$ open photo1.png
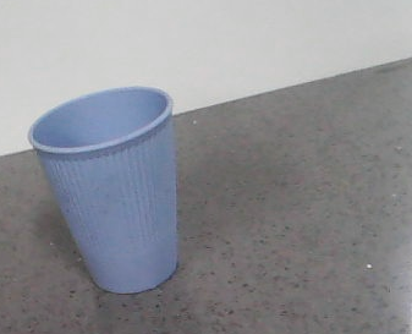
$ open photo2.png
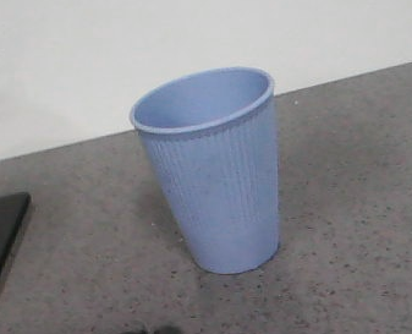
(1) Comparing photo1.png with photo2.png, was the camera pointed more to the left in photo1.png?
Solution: no
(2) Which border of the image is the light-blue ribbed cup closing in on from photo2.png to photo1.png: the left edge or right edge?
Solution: left edge
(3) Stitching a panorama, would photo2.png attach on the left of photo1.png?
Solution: yes
